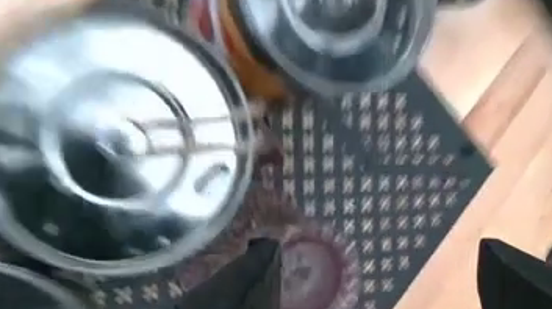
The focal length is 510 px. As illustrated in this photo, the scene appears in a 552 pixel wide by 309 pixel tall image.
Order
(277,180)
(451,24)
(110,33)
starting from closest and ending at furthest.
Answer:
(110,33) < (277,180) < (451,24)

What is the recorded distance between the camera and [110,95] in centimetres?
15.1

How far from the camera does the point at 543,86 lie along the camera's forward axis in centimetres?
50.2

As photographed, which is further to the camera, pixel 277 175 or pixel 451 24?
pixel 451 24

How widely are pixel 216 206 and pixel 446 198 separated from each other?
7.03 inches

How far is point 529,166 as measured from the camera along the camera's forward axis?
19.41 inches

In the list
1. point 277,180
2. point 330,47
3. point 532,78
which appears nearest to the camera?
point 330,47

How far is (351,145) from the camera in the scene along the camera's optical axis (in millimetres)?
272

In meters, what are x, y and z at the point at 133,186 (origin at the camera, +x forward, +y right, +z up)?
(0.152, -0.040, -0.009)

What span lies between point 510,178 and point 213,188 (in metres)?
0.414

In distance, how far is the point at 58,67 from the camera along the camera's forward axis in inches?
5.77

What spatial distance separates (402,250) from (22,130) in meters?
0.204

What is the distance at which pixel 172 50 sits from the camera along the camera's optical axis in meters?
0.155

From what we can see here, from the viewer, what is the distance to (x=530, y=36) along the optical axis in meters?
0.498

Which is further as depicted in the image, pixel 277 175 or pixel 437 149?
pixel 437 149

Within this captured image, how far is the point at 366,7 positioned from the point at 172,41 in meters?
0.070

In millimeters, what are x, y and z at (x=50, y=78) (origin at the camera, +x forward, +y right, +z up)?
(146, -60, 20)

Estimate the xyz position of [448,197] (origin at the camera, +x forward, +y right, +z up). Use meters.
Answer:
(0.291, 0.102, -0.025)

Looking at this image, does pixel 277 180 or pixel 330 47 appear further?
pixel 277 180

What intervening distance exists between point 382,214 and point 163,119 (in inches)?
6.26

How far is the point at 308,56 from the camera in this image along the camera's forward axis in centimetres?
17.1

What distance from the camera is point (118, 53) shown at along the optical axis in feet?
0.497
